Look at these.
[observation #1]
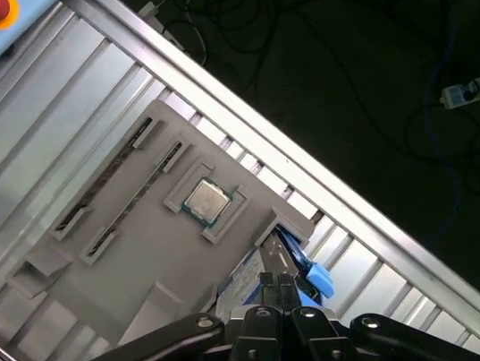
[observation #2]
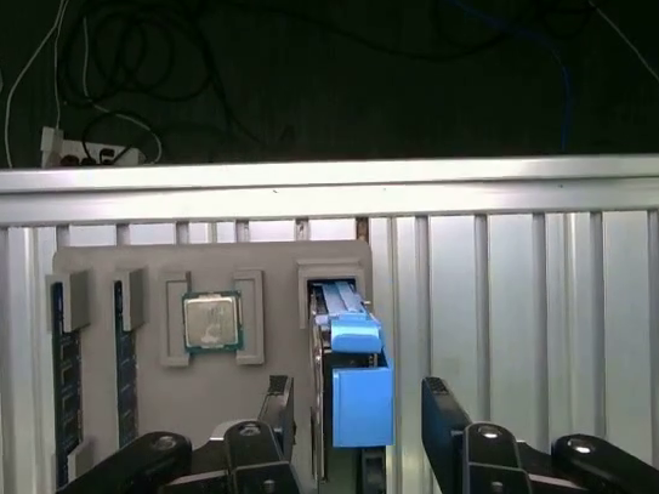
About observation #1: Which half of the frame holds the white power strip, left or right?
Right
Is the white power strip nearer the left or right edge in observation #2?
Left
